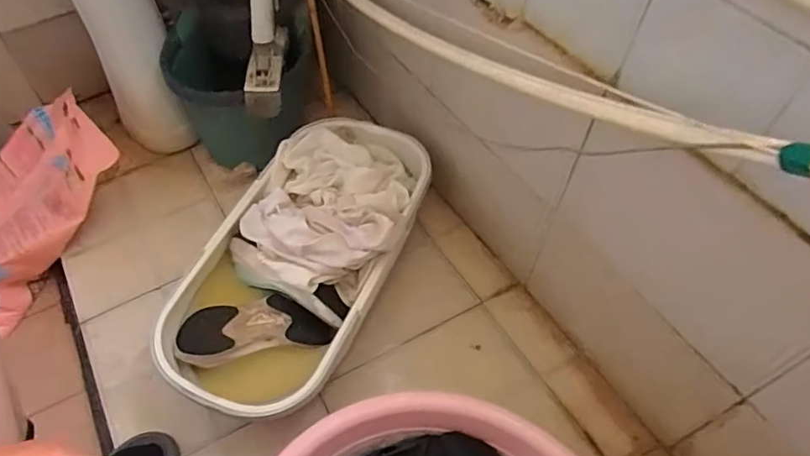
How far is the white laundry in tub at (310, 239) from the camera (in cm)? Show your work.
Edge pixels: (361, 141), (283, 295)
Real span ≈ 26.3 cm
Apparent span = √((361 - 283)² + (295 - 141)²) = 173 px
Focal length ≈ 550 px
Depth = focal length × real span / apparent span = 550 × 26.3 / 173 = 83.6 cm
